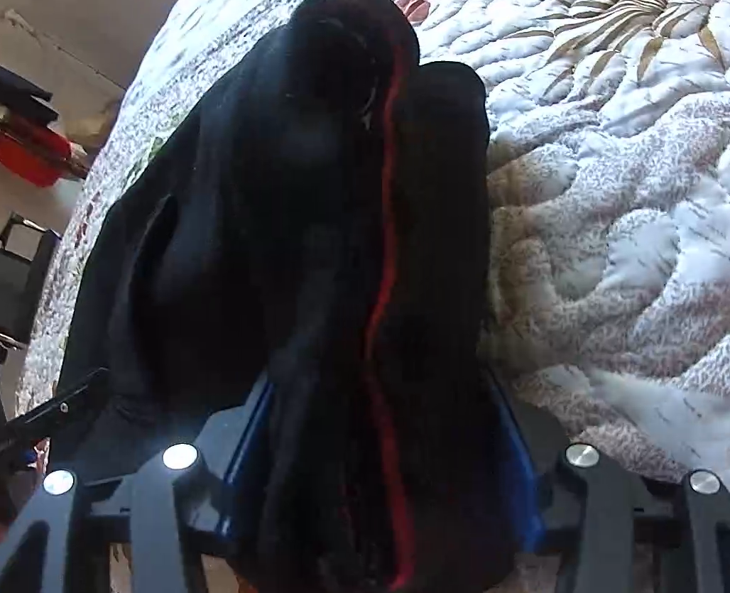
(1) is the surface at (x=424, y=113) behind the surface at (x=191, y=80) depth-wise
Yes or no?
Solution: No.
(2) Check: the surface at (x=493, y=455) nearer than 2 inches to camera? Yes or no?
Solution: No.
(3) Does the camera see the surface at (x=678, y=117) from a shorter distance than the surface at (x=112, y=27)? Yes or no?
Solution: Yes.
